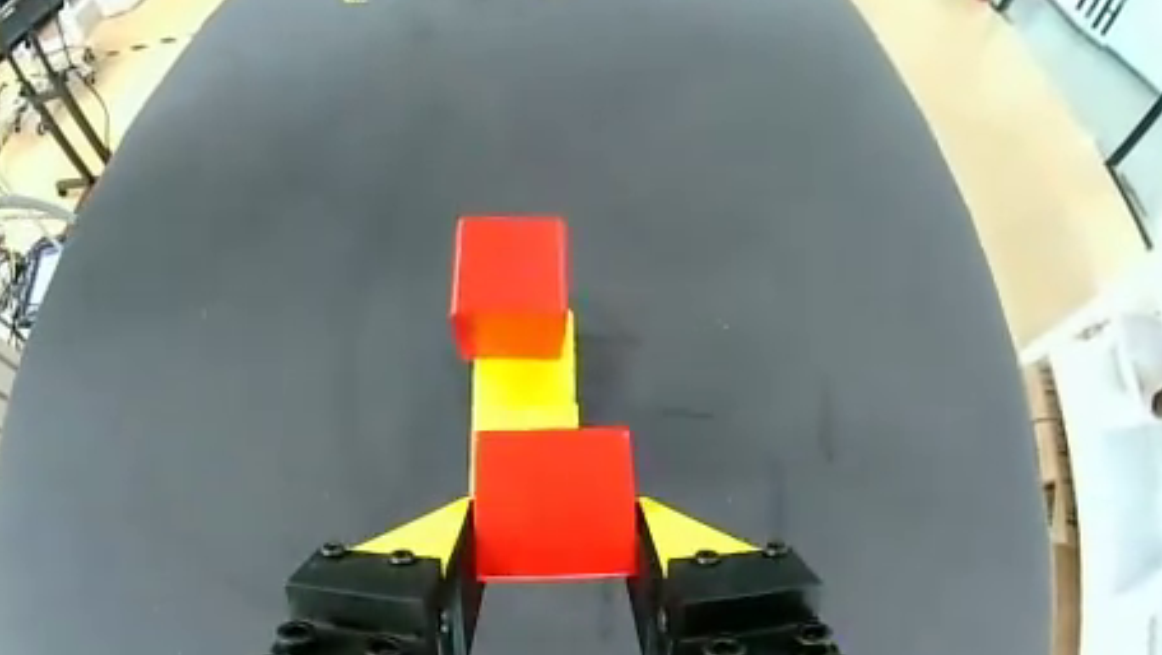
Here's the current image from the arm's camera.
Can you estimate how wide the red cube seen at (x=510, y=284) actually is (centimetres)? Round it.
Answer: 3 centimetres
